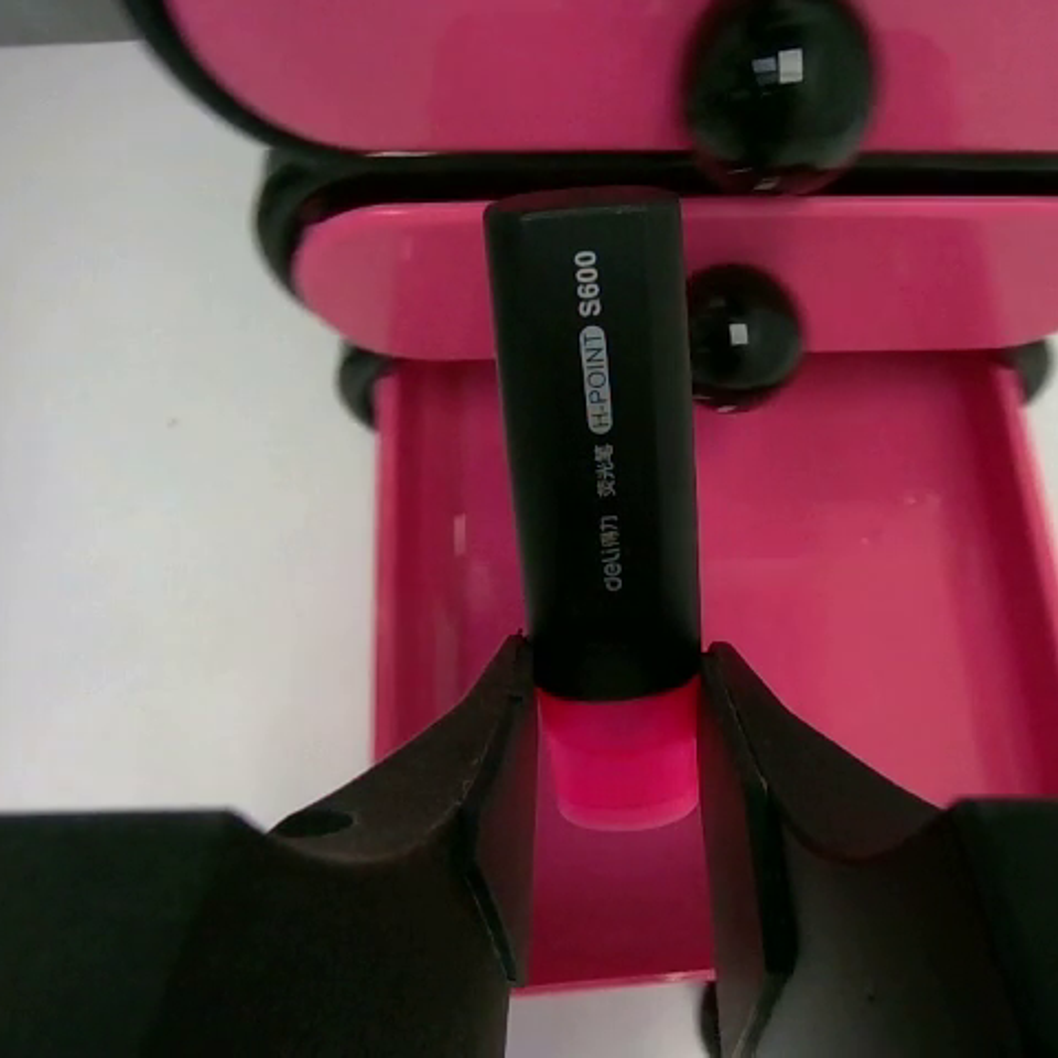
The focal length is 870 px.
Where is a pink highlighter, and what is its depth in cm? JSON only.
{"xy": [585, 263], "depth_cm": 10.3}
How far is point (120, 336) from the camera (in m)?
0.28
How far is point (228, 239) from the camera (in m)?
0.30
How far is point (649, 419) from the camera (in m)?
0.11
